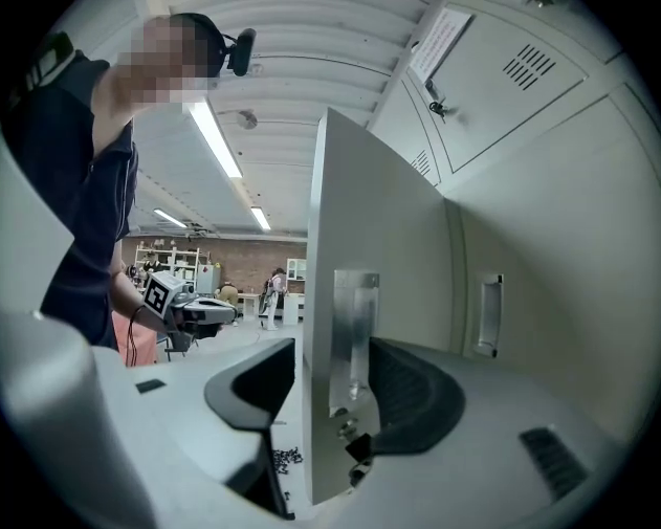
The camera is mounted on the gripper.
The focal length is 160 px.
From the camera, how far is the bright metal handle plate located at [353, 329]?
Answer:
Depth: 103 millimetres.
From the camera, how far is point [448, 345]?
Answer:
Depth: 207 millimetres.
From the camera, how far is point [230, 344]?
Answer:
Depth: 2386 millimetres.
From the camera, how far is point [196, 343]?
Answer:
Depth: 2044 millimetres.
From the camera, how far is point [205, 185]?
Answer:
Depth: 2340 millimetres.
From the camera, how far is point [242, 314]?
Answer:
Depth: 4211 millimetres.
